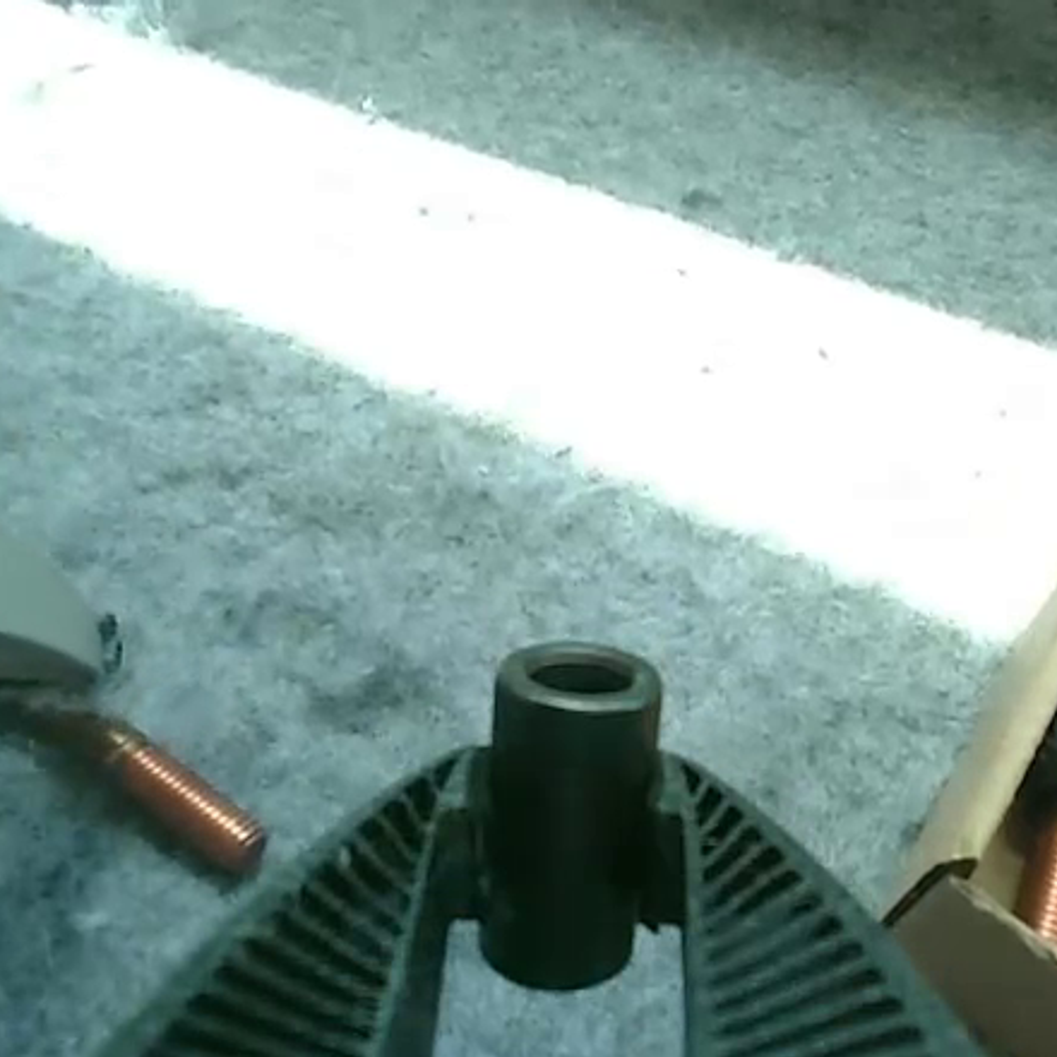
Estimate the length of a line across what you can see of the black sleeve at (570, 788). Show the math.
Real size ≈ 4.0 cm
Endpoints: (547, 991), (587, 645)
Apparent size = √((587 − 547)² + (991 − 645)²) = 348 px
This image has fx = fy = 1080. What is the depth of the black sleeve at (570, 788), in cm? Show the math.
Depth = focal length × real size / apparent size = 1080 × 4.0 / 348 = 12.4 cm
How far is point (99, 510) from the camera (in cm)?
22.7
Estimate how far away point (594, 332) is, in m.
0.267
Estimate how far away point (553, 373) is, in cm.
25.9
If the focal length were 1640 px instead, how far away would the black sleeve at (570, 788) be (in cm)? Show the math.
Depth = focal length × real size / apparent size = 1640 × 4.0 / 348 = 18.9 cm
